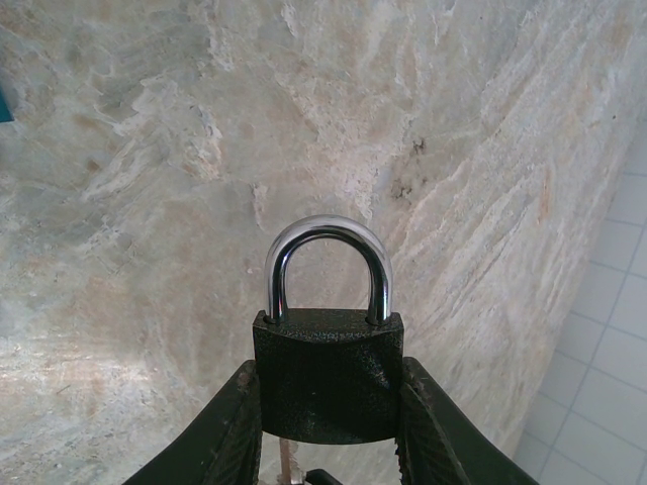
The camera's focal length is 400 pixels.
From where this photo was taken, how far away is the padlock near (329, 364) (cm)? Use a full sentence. From the viewpoint of this photo, the padlock near (329, 364) is 8.4 cm away.
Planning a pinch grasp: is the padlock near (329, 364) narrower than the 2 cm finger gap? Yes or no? no
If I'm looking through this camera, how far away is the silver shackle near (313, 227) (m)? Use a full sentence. In this image, the depth of the silver shackle near (313, 227) is roughly 0.083 m.
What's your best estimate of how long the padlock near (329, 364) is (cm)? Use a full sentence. A ruler laid along the padlock near (329, 364) would read about 5.1 cm.
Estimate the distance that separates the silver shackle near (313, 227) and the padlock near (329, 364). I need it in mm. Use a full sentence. The segment joining the silver shackle near (313, 227) and the padlock near (329, 364) has a length of 29 mm.
